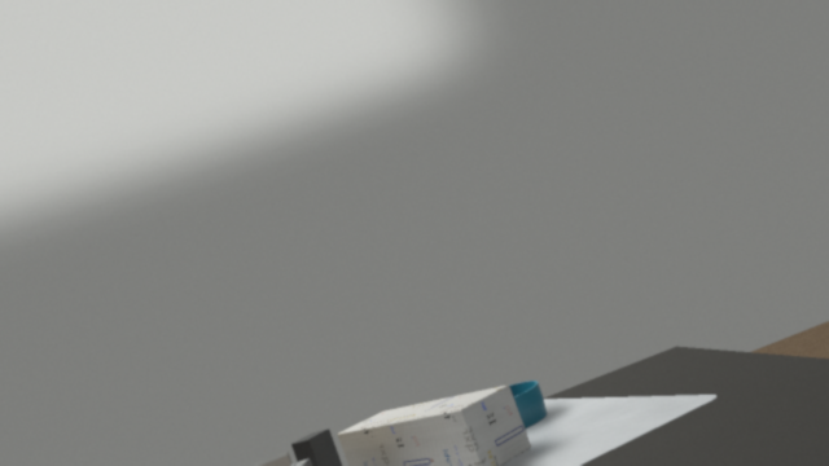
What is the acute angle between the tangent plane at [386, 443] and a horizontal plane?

90 deg

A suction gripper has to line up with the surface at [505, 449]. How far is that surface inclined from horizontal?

90 deg

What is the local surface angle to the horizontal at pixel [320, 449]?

89 deg

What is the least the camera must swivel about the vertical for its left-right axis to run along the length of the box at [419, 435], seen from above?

48 deg

